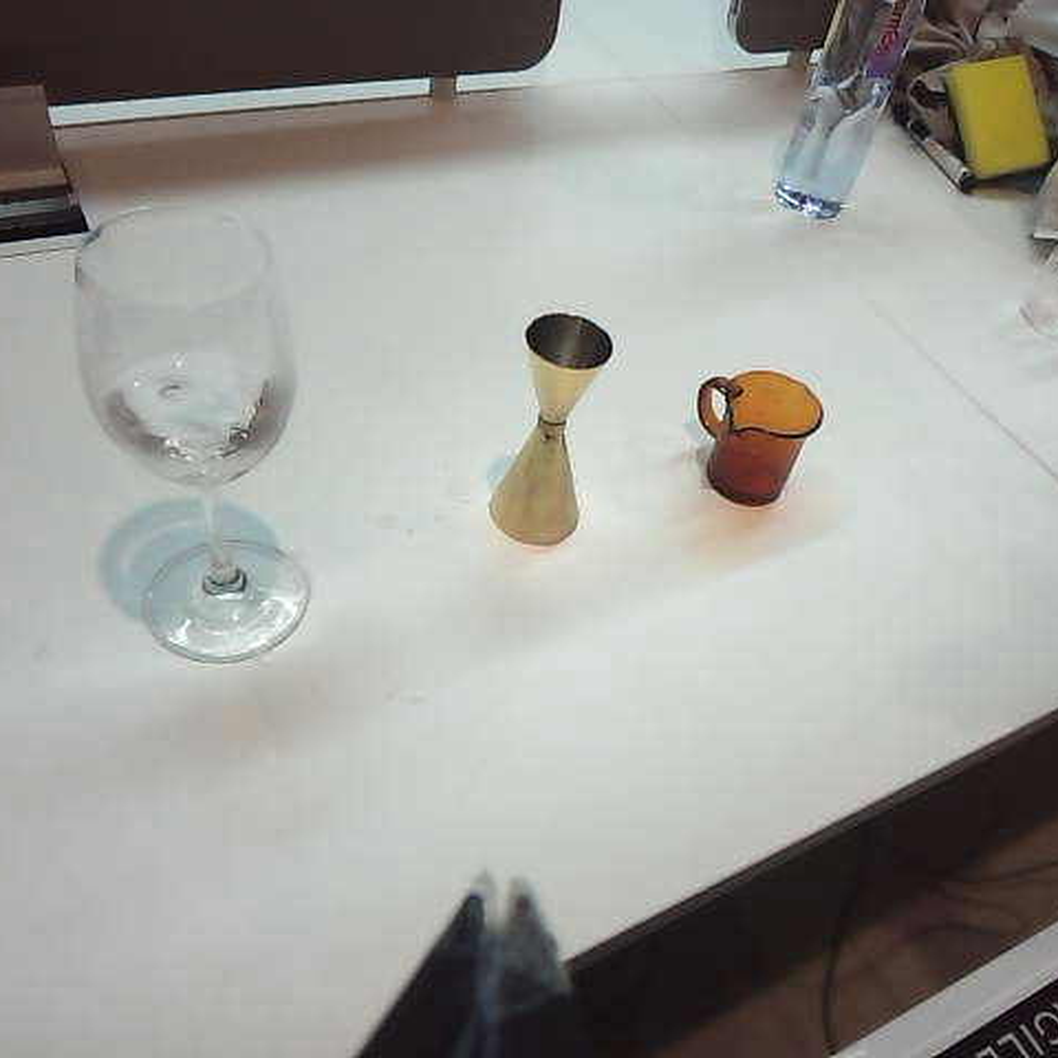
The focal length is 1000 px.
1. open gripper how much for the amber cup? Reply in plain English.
Measured across, the amber cup comes to 60 millimetres.
